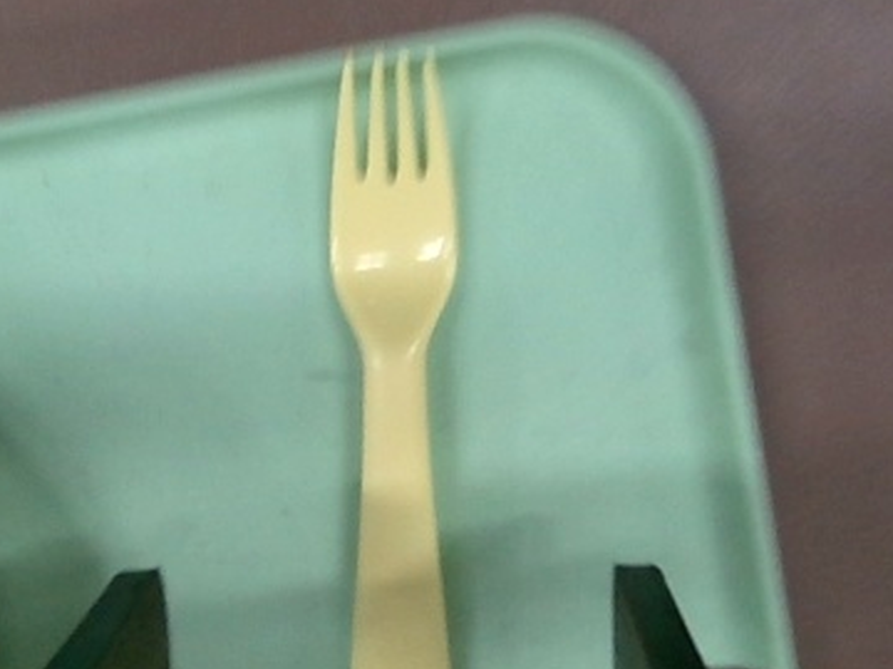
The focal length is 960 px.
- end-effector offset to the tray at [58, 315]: Left 0.070m; up 0.042m; forward 0.040m
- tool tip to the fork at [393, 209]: 0.074m
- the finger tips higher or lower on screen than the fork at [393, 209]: Lower
